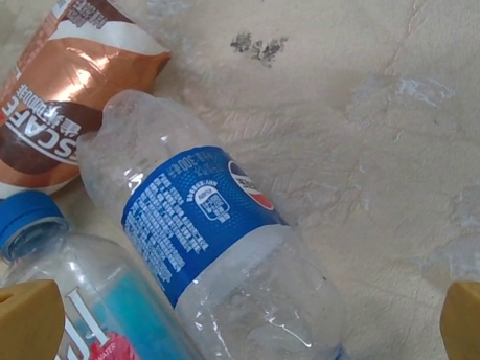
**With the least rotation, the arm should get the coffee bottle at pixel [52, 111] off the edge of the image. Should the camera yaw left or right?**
Right

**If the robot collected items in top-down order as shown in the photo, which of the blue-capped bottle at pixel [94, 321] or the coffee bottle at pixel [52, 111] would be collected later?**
The blue-capped bottle

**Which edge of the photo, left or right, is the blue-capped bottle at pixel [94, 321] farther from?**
Right

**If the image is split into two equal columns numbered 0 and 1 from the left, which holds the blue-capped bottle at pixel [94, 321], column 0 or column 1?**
Column 0

